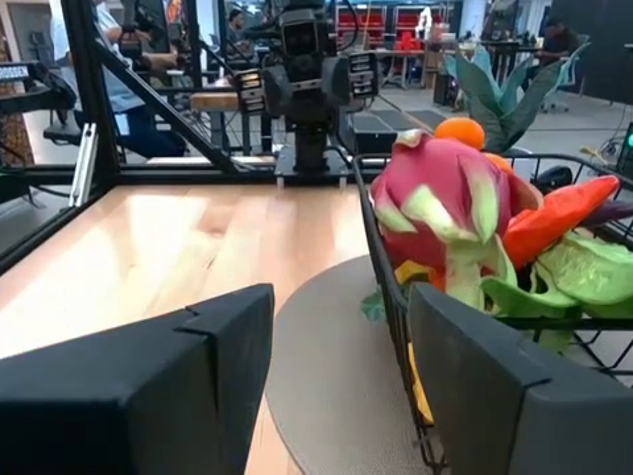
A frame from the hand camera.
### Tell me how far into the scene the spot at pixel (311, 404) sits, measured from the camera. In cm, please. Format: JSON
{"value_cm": 28.9}

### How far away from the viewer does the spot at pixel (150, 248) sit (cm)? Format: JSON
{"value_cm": 50.9}

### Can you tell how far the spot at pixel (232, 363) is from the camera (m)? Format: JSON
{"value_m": 0.065}

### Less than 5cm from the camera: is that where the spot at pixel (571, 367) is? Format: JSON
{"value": false}

